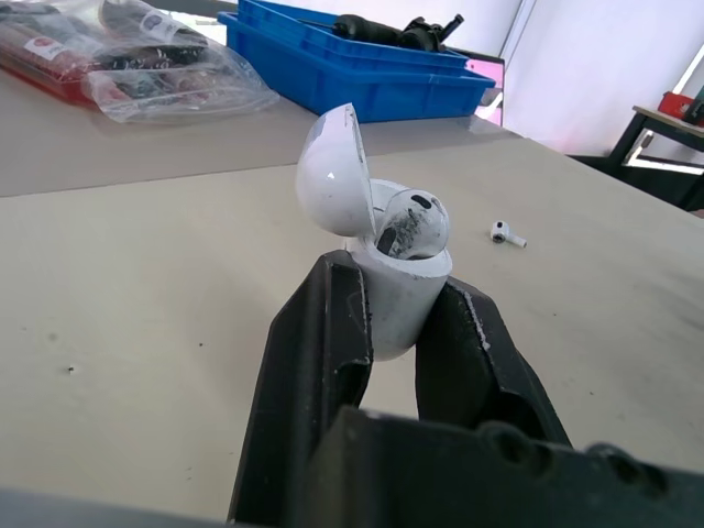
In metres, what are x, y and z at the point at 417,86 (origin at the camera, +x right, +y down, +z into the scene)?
(0.078, -0.213, 0.515)

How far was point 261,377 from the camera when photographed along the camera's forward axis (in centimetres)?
6.7

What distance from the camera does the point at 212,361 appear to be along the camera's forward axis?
0.562 ft

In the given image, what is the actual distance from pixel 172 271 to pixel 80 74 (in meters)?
0.225

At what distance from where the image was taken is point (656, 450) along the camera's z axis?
0.618 ft

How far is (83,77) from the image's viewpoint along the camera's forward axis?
0.330 m

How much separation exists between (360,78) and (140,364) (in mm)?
357

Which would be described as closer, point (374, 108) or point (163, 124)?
point (163, 124)

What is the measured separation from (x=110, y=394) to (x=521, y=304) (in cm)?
21.7

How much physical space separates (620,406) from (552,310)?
69 millimetres

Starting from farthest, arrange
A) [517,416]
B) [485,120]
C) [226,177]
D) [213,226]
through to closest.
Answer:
[485,120] > [226,177] > [213,226] > [517,416]

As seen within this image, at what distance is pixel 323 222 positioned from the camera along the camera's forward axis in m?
0.076

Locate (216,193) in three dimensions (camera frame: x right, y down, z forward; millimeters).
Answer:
(-91, -48, 290)

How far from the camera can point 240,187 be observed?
0.992 ft

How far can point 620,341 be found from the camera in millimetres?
253

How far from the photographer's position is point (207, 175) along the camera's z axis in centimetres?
30.9

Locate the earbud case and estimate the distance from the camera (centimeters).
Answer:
(406, 264), 7.6 centimeters

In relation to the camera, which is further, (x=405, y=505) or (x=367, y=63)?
(x=367, y=63)
